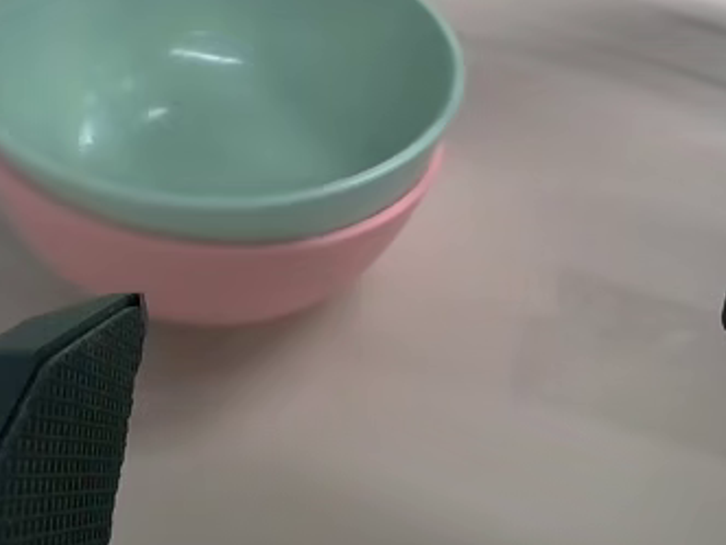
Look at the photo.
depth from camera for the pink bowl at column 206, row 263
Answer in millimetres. 204 millimetres
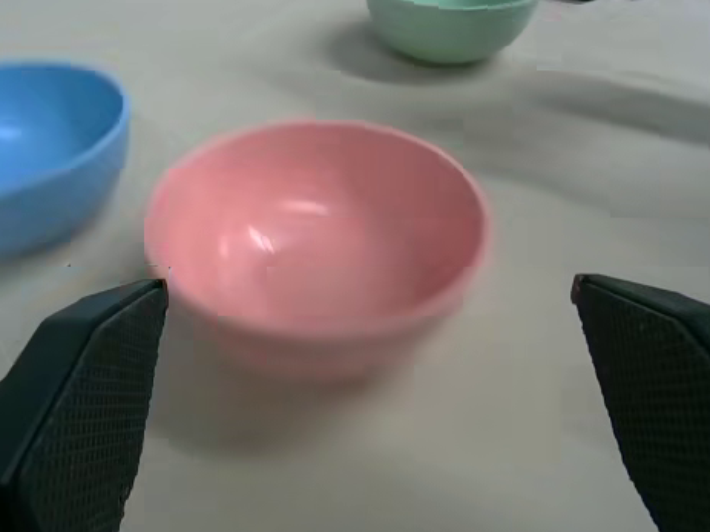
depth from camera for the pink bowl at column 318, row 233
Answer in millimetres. 285 millimetres
